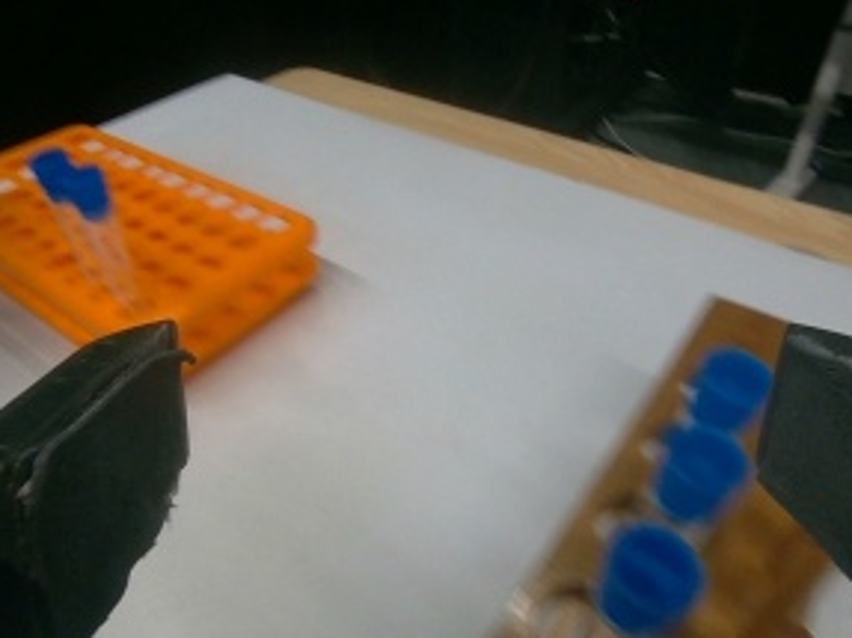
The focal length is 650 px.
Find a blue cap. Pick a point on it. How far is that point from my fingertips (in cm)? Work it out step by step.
Where the fingertips would meet: pixel (456, 354), depth ≈ 11.2 cm
Blue cap: pixel (654, 568), depth ≈ 11.4 cm
Ahead = object depth − fingertip depth = 11.4 − 11.2 = 0.2 cm
Right of the fingertips ≈ 3.5 cm
Down from the fingertips ≈ 3.8 cm
Total distance = √(ahead² + right² + down²) = √(0.2² + 3.5² + 3.8²) = 5.2 cm
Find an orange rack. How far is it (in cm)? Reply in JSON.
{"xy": [224, 262], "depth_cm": 33.5}
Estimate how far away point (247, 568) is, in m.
0.251
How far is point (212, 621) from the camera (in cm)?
23.6
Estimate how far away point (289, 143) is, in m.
0.536
